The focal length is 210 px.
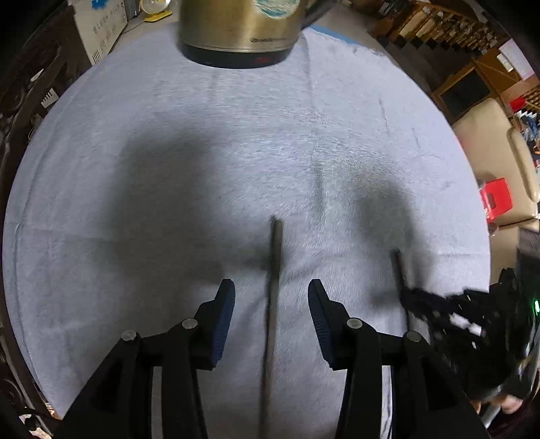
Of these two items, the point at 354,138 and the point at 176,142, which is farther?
the point at 354,138

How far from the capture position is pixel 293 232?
8.02 inches

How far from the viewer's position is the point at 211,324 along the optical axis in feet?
0.270

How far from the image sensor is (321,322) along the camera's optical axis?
0.089 m

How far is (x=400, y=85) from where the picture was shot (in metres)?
0.320

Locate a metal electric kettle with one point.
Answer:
(236, 30)

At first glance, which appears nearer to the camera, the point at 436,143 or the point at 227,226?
the point at 227,226

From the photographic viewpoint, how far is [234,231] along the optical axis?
0.191 m

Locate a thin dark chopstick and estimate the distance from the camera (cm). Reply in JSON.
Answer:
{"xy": [274, 290], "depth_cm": 19.1}

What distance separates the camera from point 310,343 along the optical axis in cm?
19.0

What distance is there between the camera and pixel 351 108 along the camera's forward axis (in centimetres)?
25.5

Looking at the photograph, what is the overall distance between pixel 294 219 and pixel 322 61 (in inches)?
11.93

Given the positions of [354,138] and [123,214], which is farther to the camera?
[354,138]

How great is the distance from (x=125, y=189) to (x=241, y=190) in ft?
0.405

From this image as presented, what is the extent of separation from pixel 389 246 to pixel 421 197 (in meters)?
0.122

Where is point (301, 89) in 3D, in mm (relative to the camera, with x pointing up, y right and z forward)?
(201, 45, 240)

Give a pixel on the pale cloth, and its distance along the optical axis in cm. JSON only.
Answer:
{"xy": [168, 152], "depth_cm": 18.9}

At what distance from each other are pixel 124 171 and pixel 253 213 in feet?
0.488

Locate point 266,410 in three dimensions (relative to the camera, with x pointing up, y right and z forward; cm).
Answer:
(-19.8, -0.3, 16.7)

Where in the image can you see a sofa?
(490, 141)

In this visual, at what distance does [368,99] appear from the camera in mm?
272
